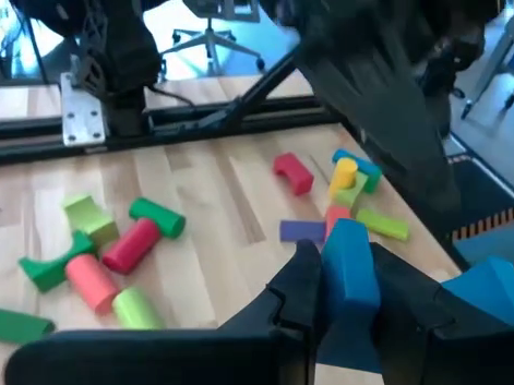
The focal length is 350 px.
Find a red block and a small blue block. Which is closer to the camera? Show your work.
Red block: at (289, 167), depth ≈ 51.3 cm
Small blue block: at (353, 296), depth ≈ 8.0 cm
Comparison: 8.0 < 51.3
Closer: small blue block
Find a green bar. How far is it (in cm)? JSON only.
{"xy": [132, 305], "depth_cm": 33.6}
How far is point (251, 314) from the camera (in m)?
0.063
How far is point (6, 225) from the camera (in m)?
0.398
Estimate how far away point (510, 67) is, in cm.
211.3
